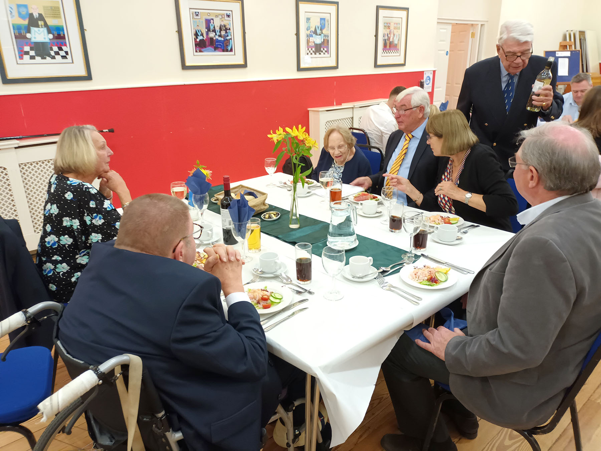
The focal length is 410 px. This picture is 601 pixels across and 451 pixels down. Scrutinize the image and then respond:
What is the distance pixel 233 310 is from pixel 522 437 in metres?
1.51

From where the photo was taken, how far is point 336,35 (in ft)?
18.1

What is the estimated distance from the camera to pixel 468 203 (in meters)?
2.26

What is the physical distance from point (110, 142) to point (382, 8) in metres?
4.29

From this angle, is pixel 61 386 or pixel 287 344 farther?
pixel 61 386

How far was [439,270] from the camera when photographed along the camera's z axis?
1.67m

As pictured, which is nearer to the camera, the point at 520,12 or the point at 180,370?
the point at 180,370

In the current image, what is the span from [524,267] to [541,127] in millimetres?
532

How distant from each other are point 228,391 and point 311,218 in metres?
1.35

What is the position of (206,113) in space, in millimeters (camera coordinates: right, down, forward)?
(-1046, -1246, 4594)

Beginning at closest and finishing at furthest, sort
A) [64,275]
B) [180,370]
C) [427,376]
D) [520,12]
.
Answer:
[180,370] < [427,376] < [64,275] < [520,12]

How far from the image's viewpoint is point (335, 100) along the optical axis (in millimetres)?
5852

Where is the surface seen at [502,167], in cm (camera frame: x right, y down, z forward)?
(142, -41, 292)

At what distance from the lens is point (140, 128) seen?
416 cm

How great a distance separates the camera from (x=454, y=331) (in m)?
1.52

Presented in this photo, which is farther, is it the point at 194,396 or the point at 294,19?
the point at 294,19

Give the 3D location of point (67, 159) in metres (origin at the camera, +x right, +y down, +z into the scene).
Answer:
(-1.18, -0.34, 2.10)

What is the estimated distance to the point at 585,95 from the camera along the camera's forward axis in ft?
9.26

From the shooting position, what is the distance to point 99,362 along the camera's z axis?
1.09 metres

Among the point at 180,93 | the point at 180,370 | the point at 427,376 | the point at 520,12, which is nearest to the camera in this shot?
the point at 180,370

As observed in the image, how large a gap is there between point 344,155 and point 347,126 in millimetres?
2770

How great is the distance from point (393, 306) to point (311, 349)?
0.38m

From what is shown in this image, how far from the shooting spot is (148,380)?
3.42 ft
